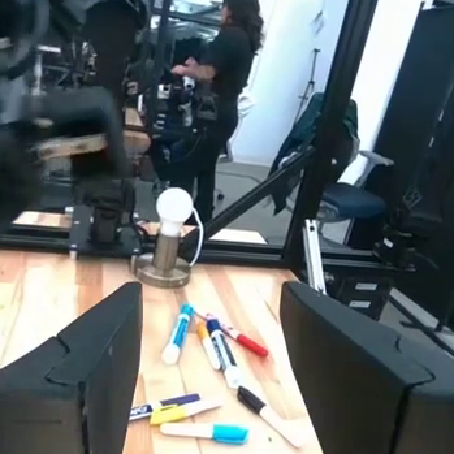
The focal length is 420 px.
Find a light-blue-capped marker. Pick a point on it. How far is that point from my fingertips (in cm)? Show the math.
Where the fingertips would meet: pixel (216, 304), depth: about 11.0 cm
Light-blue-capped marker: pixel (224, 433), depth: about 41.2 cm
Forward = object depth - fingertip depth = 41.2 - 11.0 = 30.2 cm
Right of the fingertips: about 3.6 cm
Down from the fingertips: about 18.1 cm
Straight-line distance = sqrt(forward^2 + right^2 + down^2) = sqrt(30.2^2 + 3.6^2 + 18.1^2) = 35.4 cm
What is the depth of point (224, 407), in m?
0.46
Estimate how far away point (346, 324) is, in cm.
8.0
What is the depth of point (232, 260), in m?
0.79
